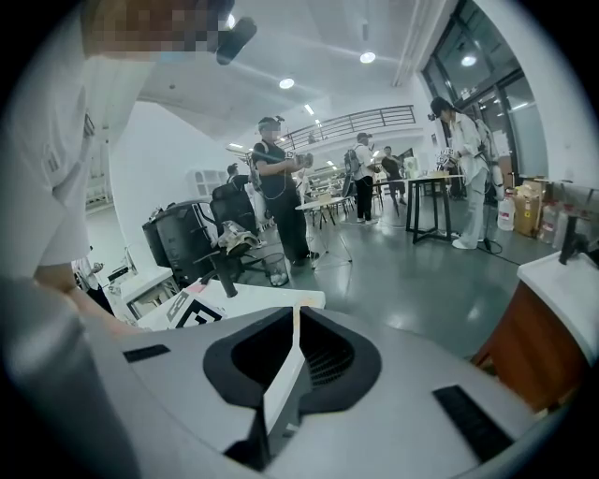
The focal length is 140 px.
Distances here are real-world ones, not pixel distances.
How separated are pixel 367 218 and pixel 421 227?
101.4 cm

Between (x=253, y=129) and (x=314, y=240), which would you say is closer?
(x=314, y=240)

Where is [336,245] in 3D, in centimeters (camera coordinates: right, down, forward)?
(55.1, 11.7, 197.3)

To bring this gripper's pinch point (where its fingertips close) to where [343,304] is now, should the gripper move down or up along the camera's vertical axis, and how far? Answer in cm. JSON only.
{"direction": "down", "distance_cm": 43.6}

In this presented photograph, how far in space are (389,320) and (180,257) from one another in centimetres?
208.0

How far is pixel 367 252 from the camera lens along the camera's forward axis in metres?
1.563

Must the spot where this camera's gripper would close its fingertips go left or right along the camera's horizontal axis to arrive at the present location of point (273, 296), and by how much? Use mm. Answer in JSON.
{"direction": "left", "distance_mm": 73}

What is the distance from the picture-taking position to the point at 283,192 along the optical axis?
1.407 metres

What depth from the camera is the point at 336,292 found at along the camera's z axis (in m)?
1.093

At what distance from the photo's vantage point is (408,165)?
1464 mm

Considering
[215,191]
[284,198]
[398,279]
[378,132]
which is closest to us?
[398,279]

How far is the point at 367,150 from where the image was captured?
2.071 m

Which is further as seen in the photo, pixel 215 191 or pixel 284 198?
pixel 215 191

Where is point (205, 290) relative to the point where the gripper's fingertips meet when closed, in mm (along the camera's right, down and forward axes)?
(-445, 208, 494)

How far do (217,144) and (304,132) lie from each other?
3.873 meters

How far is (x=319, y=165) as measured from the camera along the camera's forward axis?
19.442 feet

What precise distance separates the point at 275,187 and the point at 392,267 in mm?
1381

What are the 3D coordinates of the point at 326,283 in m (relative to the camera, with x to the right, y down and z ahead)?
(0.259, 0.416, 1.244)

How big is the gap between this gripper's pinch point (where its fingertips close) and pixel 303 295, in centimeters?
33.6

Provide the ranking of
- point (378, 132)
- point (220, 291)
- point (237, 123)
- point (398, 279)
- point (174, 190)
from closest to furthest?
point (220, 291), point (398, 279), point (174, 190), point (378, 132), point (237, 123)

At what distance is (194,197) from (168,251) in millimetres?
1621

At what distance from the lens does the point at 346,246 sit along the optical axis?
185.6 cm

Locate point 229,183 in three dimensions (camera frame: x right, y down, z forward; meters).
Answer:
(-0.882, -0.697, 1.677)

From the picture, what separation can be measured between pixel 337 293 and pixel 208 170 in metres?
3.592

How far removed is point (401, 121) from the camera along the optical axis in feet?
12.001

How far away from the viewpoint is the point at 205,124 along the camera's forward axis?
451.8cm

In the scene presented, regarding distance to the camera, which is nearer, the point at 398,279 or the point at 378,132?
the point at 398,279
